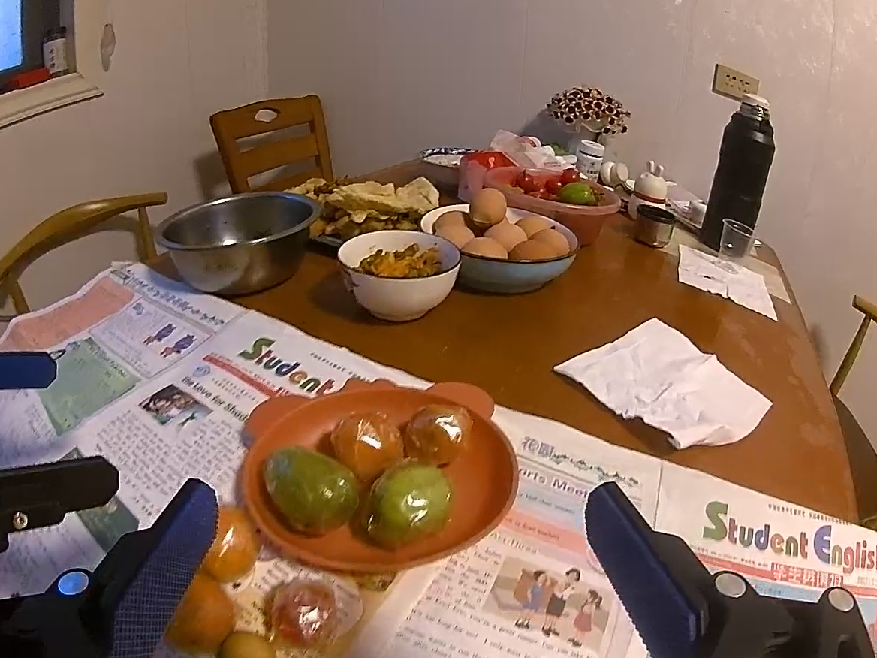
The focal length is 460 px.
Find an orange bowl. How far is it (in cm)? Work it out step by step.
Position in the image: (483, 475)
Edge pixels: (240, 476), (517, 476)
Size in the image = 517 - 240 = 277 px
Physical size: about 15.9 cm
Distance = focal length * physical size / size in the image = 460 * 15.9 / 277 = 26.4 cm
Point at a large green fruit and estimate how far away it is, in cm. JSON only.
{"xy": [316, 493], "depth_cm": 21.9}
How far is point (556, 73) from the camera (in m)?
0.938
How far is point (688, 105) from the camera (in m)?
0.824
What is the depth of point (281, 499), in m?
0.223
